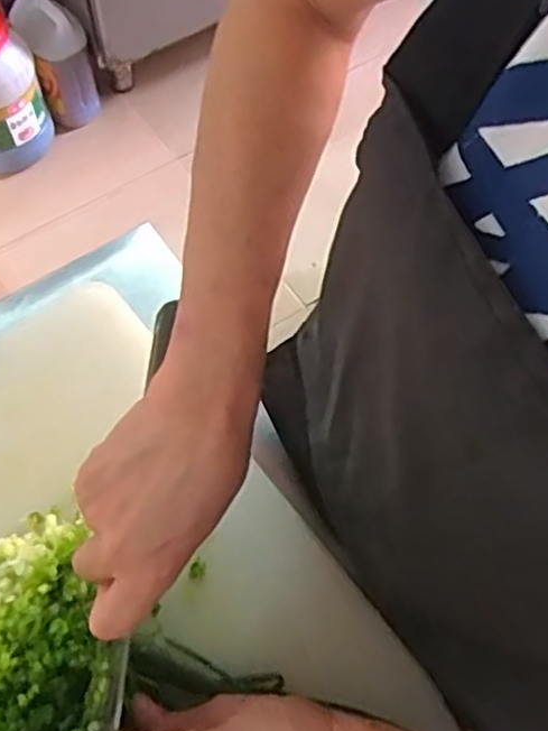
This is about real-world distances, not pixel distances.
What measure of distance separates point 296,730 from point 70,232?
1.373 m

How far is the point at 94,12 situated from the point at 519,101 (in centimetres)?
147.9

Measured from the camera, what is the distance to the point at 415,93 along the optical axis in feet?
0.591

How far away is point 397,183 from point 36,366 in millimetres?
414

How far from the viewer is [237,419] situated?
356mm

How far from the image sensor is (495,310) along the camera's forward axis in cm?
17.8

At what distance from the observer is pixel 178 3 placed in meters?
1.521

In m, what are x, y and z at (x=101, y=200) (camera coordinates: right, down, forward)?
(-0.390, -0.374, 1.601)

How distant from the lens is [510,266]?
0.174 meters

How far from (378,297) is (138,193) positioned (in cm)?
147.6

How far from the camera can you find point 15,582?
1.489ft

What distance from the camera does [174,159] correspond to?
1.618 metres

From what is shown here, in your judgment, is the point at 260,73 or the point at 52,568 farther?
the point at 52,568

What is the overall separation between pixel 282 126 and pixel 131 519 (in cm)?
20.0

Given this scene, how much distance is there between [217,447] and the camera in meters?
0.355

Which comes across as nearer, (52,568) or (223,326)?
(223,326)

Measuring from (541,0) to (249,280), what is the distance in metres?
0.207

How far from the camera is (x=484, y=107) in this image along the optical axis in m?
0.170

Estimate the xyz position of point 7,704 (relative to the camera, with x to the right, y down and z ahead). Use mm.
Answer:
(-151, 189, 423)

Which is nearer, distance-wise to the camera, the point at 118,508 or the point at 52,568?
the point at 118,508

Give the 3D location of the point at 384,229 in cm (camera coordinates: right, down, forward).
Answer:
(2.9, -3.7, 19.8)
